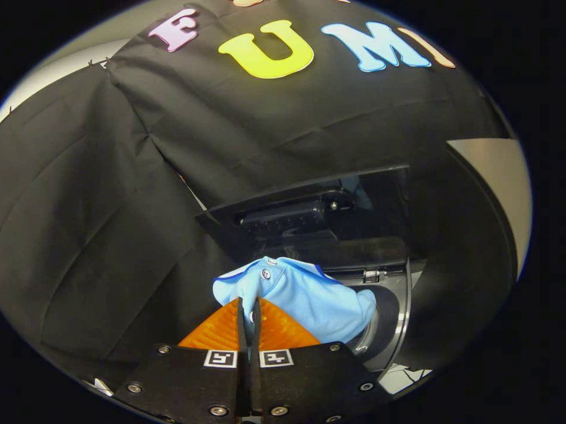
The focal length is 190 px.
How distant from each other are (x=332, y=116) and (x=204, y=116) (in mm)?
493

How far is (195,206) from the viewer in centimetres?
74.1

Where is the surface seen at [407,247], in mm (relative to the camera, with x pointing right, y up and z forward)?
(212, -62, 269)

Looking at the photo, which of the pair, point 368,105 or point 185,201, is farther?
point 185,201

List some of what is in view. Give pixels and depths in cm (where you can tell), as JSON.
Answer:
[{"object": "light blue shirt", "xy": [306, 294]}, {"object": "raised dark lid", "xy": [318, 218], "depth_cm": 26.8}]

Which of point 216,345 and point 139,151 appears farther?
point 139,151

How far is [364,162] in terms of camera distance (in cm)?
72.9

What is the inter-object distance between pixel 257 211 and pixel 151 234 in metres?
0.541

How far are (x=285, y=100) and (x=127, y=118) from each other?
66.9cm

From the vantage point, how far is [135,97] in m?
0.510

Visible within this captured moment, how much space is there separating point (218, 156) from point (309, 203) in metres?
0.600

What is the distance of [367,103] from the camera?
56.3 centimetres

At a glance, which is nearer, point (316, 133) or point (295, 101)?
point (295, 101)

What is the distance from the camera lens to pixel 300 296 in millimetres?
143

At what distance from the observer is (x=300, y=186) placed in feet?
0.828

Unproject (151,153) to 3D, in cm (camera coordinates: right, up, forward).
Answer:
(-51.7, 28.2, 61.8)

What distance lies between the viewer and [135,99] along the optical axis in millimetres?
516

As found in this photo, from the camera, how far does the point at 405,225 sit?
9.71 inches
